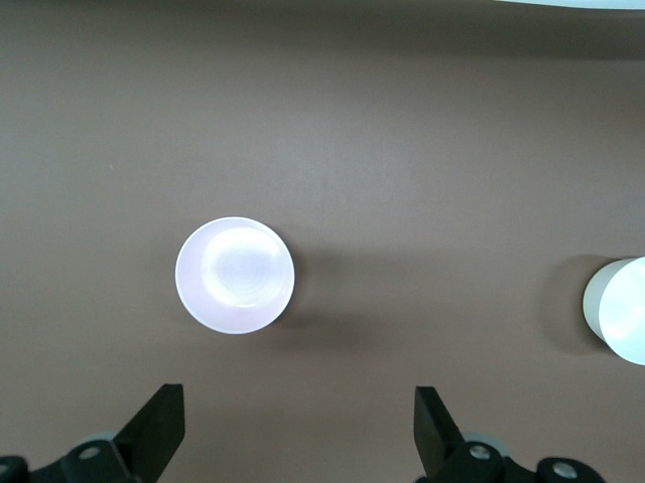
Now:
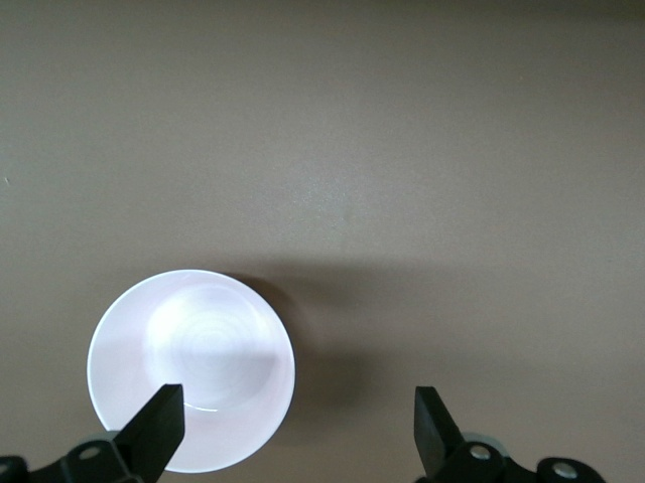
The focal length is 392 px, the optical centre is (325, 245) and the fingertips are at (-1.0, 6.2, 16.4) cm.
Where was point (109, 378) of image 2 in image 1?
[186, 282]
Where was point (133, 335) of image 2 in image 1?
[197, 258]
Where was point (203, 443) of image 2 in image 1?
[238, 321]
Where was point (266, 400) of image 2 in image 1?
[276, 300]
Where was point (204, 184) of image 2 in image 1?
[234, 165]
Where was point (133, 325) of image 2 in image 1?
[198, 252]
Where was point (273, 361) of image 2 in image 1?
[280, 277]
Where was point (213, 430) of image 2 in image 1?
[244, 316]
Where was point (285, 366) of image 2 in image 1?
[288, 281]
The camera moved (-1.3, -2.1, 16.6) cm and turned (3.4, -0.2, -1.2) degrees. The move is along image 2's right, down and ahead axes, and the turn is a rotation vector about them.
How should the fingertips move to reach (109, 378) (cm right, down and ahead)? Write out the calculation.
Match in image 1: (186, 282)
Lens distortion: small
Corrected for the turn = (186, 282) rotated by (-3.4, 0.2, 1.2) degrees = (186, 303)
Shift in x = 186 − 109 = 77 px
Pixels from centre = 186 − 325 = -139 px
Depth = (focal length × move right − pixels from centre × move ahead) ÷ shift = (392 × (-1.3) − (-139) × 16.6) ÷ 77 = (-509.6 − (-2307.4)) ÷ 77 = 1797.8 ÷ 77 = 23.3 cm
Right of the camera ≈ -13.0 cm
Down from the camera ≈ 8.0 cm
Offset = (right, down, depth) − fingertips = (-13.0, 8.0, 23.3) − (-1.0, 6.2, 16.4) = (-12.0, 1.8, 6.9) cm
Would the fingertips close on that exact spot? no
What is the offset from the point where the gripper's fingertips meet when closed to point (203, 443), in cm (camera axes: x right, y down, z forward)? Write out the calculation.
Match in image 1: (238, 321)
Lens distortion: small
Corrected for the turn = (238, 321) rotated by (-3.4, 0.2, 1.2) degrees = (236, 344)
Shift in y = 344 − 443 = -99 px
Pixels from centre = 344 − 245 = 99 px
Depth = (focal length × move down − pixels from centre × move ahead) ÷ shift = (392 × (-2.1) − 99 × 16.6) ÷ (-99) = (-823.2 − 1643.4) ÷ (-99) = -2466.6 ÷ (-99) = 24.9 cm
Right of the camera = (x − centre x) × depth ÷ focal length = (203 − 325) × 24.9 ÷ 392 = -7.7 cm
Down from the camera = (y − centre y) × depth ÷ focal length = (443 − 245) × 24.9 ÷ 392 = 12.6 cm
Offset = (right, down, depth) − fingertips = (-7.7, 12.6, 24.9) − (-1.0, 6.2, 16.4) = (-6.7, 6.4, 8.5) cm
Would the fingertips close on that exact spot? no
